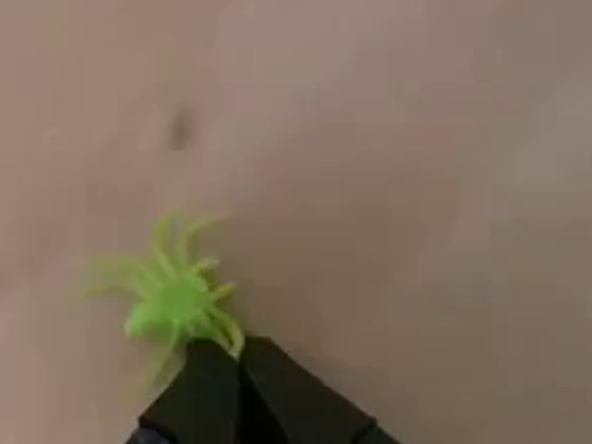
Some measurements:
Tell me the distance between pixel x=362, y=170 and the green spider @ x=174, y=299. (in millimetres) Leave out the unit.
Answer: 35
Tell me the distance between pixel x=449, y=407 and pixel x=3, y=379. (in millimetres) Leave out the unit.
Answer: 72
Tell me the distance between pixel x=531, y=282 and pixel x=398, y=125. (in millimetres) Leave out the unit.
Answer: 30
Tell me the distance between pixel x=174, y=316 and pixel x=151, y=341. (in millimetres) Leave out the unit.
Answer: 6
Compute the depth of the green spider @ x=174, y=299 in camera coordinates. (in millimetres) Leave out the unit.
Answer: 107
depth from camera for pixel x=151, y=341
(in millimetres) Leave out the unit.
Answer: 107
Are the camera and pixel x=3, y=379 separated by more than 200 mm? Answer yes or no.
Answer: no
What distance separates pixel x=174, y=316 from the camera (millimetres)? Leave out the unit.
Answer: 107
